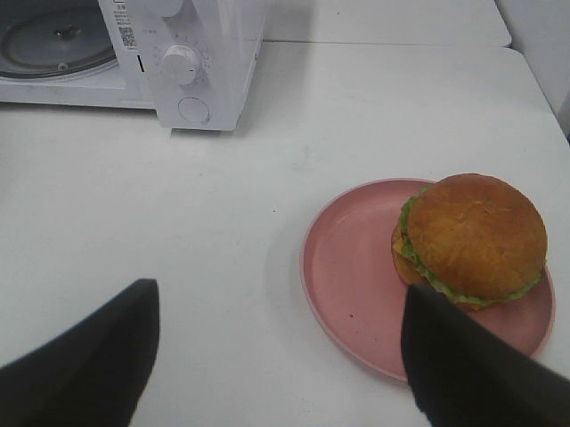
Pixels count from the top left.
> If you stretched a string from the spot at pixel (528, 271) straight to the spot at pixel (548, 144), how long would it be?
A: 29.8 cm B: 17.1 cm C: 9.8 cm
A
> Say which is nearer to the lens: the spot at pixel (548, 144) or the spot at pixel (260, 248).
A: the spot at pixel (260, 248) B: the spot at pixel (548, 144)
A
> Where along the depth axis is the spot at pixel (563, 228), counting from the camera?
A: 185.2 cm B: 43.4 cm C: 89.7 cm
B
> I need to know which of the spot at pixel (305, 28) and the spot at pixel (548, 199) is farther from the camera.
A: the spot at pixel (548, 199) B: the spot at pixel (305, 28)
B
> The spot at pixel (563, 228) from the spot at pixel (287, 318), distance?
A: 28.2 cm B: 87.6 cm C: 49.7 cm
A
